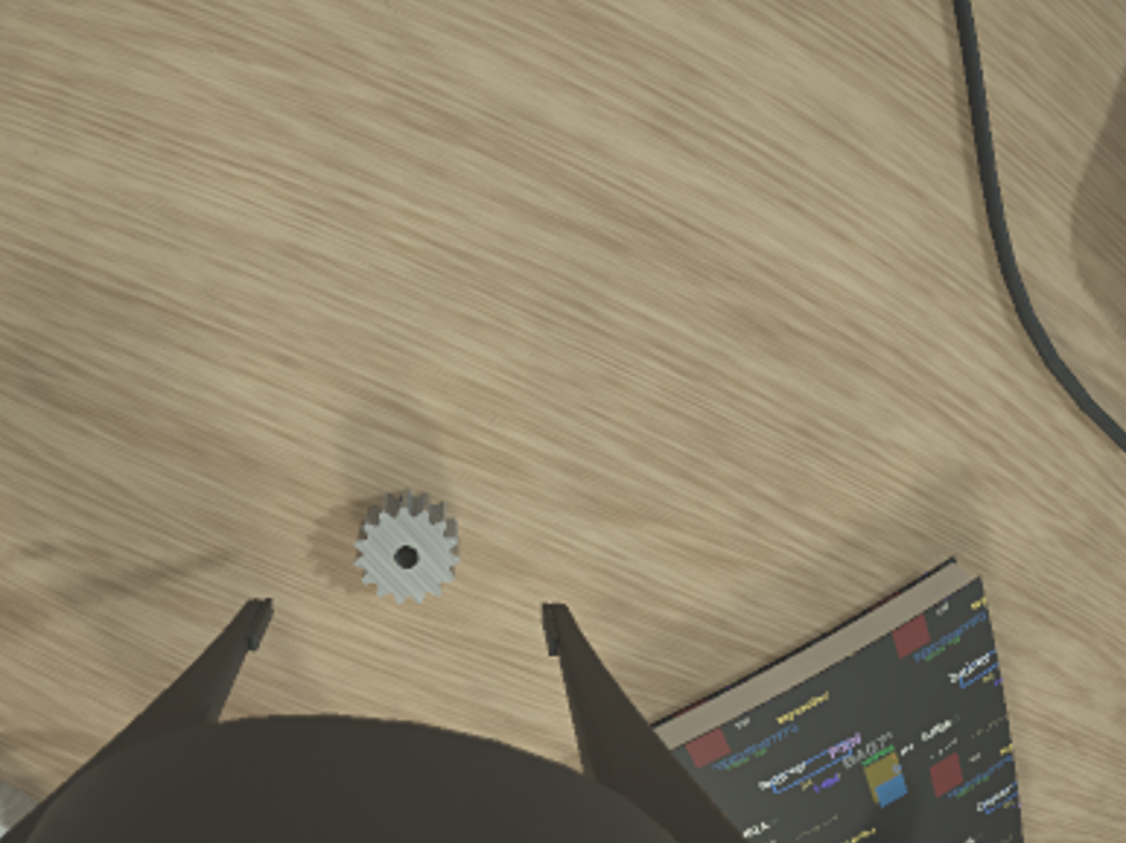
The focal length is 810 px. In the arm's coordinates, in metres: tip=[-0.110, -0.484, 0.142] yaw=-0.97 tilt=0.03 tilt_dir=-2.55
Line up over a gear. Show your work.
Gear: at (406, 529)
Spot straight below the gripper: (421, 479)
Error right in the picture ≈ -0.004 m
Error up in the picture ≈ -0.009 m
Picture right, in the arm's axes = (cos(yaw), sin(yaw)) = (cos(-0.97), sin(-0.97)) = (0.565, -0.825)
Picture up, in the arm's axes = (-sin(yaw), cos(yaw)) = (0.825, 0.565)
Move = error right * picture right + error up * picture up = -0.004 * (0.565, -0.825) + (-0.009) * (0.825, 0.565) = (-0.010, -0.002) m
Goal = tip + move = (-0.110, -0.484) + (-0.010, -0.002) = (-0.120, -0.486) m
Length of the move = sqrt((-0.010)^2 + (-0.002)^2) = 0.010 m
Already lined up (within 0.02 m)? 0.010 < 0.02, so yes
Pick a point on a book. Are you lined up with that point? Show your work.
Book: at (867, 791)
Spot straight below the gripper: (421, 479)
Error right in the picture ≈ 0.181 m
Error up in the picture ≈ -0.127 m
Picture right, in the arm's axes = (cos(yaw), sin(yaw)) = (cos(-0.97), sin(-0.97)) = (0.565, -0.825)
Picture up, in the arm's axes = (-sin(yaw), cos(yaw)) = (0.825, 0.565)
Move = error right * picture right + error up * picture up = 0.181 * (0.565, -0.825) + (-0.127) * (0.825, 0.565) = (-0.003, -0.221) m
Goal = tip + move = (-0.110, -0.484) + (-0.003, -0.221) = (-0.113, -0.705) m
Length of the move = sqrt((-0.003)^2 + (-0.221)^2) = 0.221 m
Lined up (within 0.02 m)? 0.221 >= 0.02, so no
